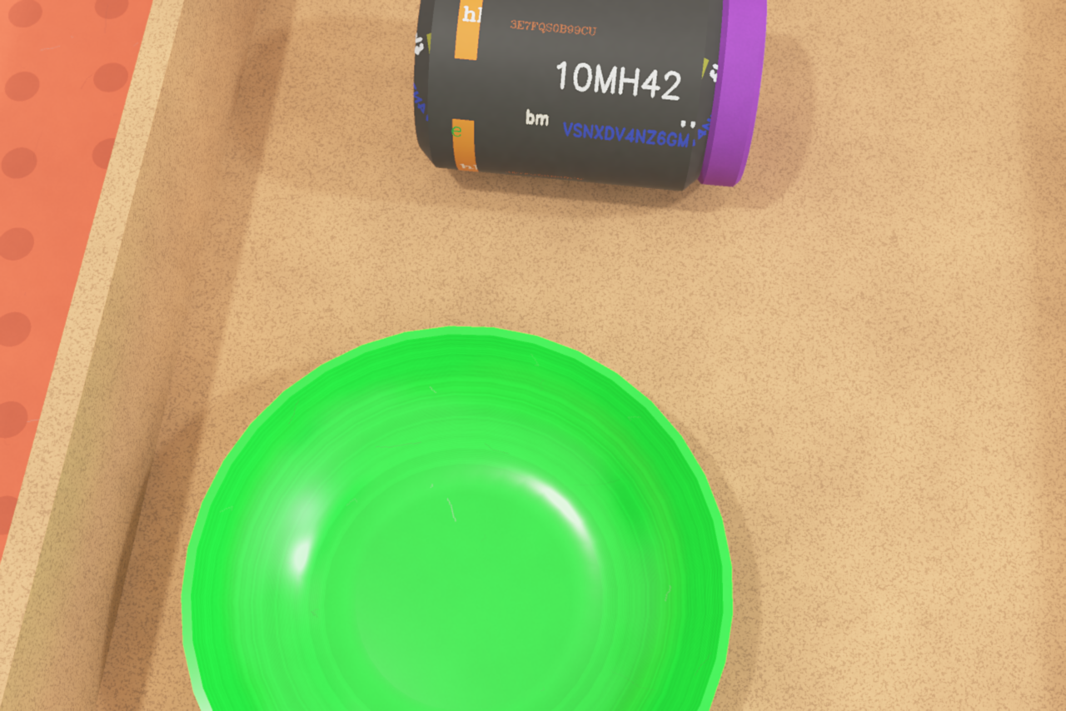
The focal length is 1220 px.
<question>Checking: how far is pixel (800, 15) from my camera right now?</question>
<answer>19.7in</answer>
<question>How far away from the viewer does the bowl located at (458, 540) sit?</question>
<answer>16.5in</answer>
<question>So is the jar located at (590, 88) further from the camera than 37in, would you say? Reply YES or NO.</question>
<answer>NO</answer>
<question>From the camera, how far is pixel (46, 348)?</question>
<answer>17.8in</answer>
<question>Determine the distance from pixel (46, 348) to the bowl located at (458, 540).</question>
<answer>6.8in</answer>
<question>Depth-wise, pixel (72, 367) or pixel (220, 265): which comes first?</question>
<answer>pixel (72, 367)</answer>
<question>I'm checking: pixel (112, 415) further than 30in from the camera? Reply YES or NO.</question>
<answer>NO</answer>
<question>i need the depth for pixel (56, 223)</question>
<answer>18.6in</answer>
